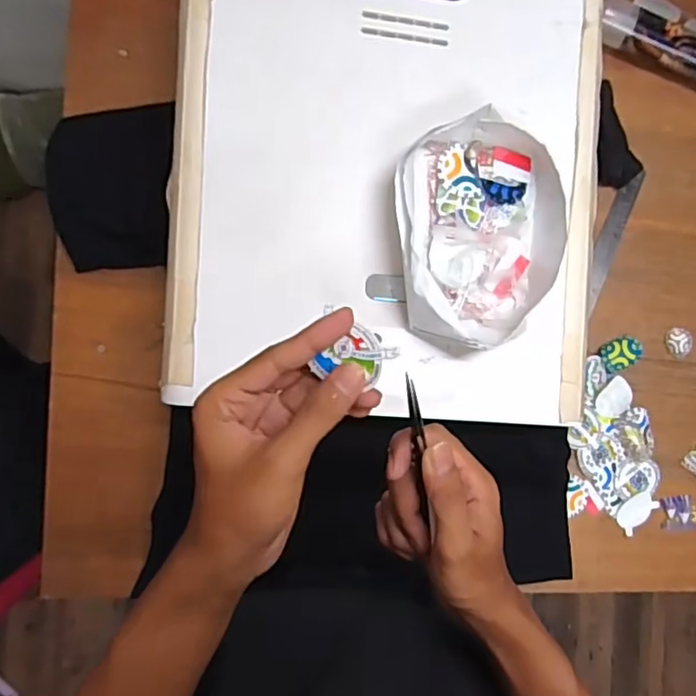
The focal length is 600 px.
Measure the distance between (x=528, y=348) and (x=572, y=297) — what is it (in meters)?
0.071

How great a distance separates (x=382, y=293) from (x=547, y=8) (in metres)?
0.327

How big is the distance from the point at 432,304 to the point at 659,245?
434 millimetres

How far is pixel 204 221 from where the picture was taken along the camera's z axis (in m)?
0.580

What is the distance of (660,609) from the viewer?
4.721 feet

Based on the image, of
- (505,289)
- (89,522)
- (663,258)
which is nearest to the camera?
(505,289)

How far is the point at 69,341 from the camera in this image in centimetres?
70.7

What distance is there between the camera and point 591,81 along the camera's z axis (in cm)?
61.3

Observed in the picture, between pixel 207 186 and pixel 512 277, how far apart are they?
29.1cm

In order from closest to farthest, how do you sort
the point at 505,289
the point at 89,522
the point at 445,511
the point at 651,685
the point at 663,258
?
1. the point at 445,511
2. the point at 505,289
3. the point at 89,522
4. the point at 663,258
5. the point at 651,685

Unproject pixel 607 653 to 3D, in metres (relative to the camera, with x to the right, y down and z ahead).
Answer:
(0.690, 0.808, 1.420)

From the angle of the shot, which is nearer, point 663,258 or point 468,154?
point 468,154

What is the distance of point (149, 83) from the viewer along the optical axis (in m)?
0.781

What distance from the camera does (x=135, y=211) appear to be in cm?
73.3

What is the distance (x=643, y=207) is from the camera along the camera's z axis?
2.533 ft

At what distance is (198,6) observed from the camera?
1.989 feet

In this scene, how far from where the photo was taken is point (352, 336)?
33.0cm

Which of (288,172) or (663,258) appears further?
(663,258)

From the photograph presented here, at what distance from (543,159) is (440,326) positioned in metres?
0.190

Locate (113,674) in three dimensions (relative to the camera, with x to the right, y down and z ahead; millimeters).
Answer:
(-128, 181, 326)

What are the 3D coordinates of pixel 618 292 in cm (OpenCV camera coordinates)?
(35.2, -7.1, 75.1)

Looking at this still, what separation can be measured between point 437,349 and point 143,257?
0.377m

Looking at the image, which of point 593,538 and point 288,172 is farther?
point 593,538
